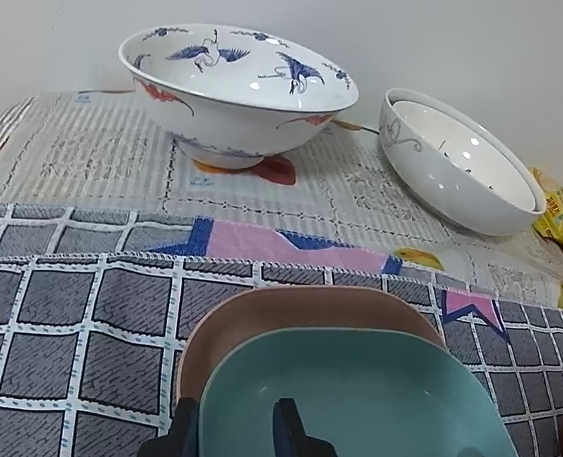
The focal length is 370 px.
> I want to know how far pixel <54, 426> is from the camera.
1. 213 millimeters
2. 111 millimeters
2.
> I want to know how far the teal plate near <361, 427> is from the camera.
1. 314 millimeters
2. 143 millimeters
2.
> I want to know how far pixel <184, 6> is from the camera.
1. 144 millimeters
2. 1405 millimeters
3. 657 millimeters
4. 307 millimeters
4.
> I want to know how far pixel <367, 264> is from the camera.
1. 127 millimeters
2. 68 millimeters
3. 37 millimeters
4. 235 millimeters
4.
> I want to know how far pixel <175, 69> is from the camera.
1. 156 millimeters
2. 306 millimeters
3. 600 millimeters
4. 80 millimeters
2.
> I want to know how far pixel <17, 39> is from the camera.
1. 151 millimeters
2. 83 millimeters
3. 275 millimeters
3.
